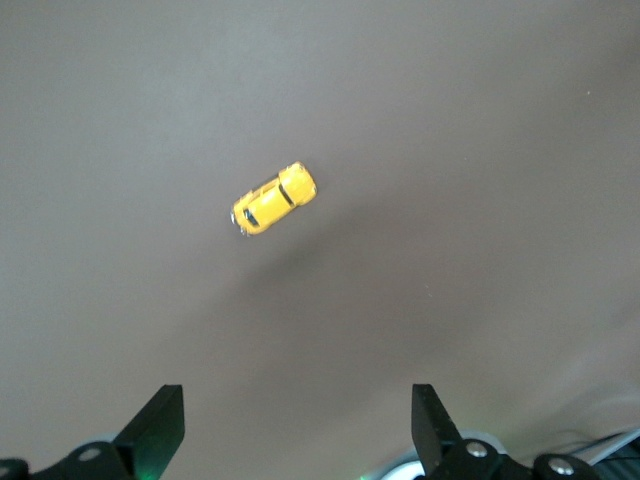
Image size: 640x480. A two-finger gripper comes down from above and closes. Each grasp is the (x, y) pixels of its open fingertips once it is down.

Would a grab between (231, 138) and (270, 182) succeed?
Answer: No

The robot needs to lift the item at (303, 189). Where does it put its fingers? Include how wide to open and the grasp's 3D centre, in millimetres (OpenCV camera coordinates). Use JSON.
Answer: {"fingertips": [[258, 177], [287, 220]], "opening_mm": 62, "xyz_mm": [-61, -55, 474]}

